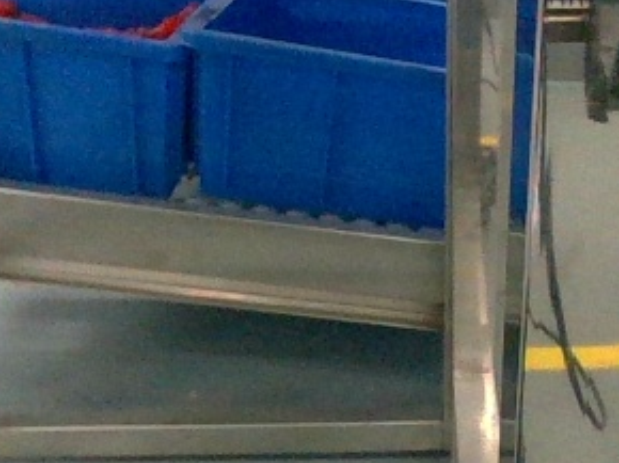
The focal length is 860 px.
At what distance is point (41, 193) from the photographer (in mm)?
886

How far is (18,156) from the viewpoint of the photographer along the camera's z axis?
0.922 meters

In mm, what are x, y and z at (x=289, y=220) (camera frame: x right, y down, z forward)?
(-18, -10, 887)

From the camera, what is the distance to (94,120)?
89.8 centimetres

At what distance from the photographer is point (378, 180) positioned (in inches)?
35.58

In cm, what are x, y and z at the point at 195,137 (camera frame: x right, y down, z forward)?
(-11.6, -9.6, 93.2)

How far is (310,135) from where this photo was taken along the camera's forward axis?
34.87 inches

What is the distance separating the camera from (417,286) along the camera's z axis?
0.889m

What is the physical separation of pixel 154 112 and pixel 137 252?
0.467 feet

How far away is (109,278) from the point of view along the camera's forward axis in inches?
36.23

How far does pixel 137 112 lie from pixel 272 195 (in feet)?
0.507

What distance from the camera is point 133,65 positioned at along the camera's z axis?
86.4cm

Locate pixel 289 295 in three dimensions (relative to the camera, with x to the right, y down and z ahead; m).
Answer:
(-0.019, 0.068, 0.908)

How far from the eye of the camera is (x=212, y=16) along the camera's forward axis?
3.003 ft
